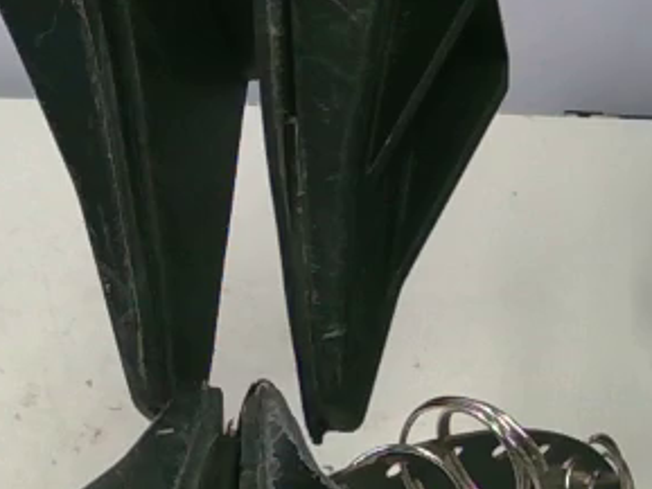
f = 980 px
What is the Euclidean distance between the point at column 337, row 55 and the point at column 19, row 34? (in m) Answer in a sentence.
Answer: From the point at column 337, row 55 to the point at column 19, row 34 it is 0.050 m.
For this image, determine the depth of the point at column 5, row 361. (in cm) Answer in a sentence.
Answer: The depth of the point at column 5, row 361 is 58.9 cm.
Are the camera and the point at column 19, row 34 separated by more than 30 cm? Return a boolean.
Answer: false
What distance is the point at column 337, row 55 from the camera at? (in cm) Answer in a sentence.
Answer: The point at column 337, row 55 lies at roughly 13.9 cm from the camera.
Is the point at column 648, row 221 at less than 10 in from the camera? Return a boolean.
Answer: false
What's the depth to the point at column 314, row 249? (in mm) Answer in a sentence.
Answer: The camera sees the point at column 314, row 249 at a depth of 144 mm.
